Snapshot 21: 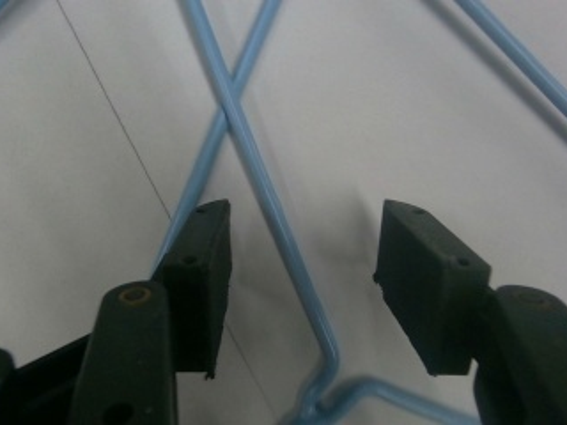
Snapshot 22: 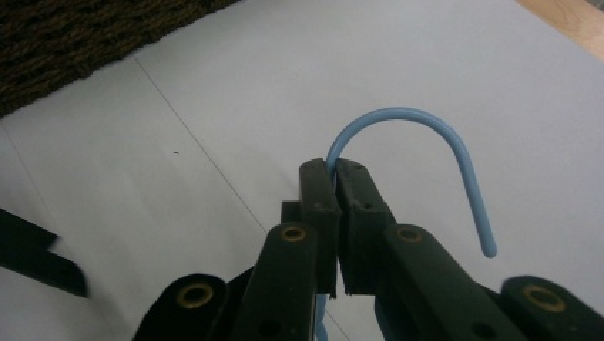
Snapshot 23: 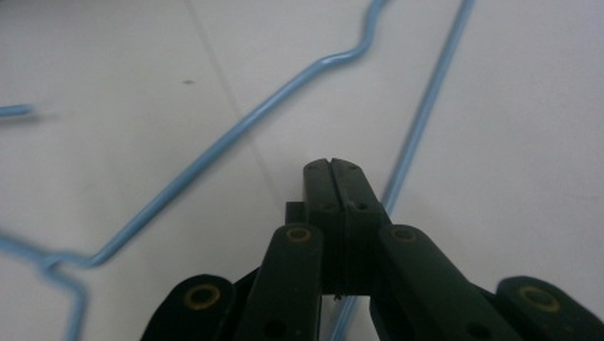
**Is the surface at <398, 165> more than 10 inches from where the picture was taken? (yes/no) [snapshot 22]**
No

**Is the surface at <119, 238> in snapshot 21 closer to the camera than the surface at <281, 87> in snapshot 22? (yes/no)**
Yes

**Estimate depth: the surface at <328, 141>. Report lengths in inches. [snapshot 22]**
8.2 inches

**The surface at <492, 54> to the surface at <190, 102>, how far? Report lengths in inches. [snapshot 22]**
9.4 inches

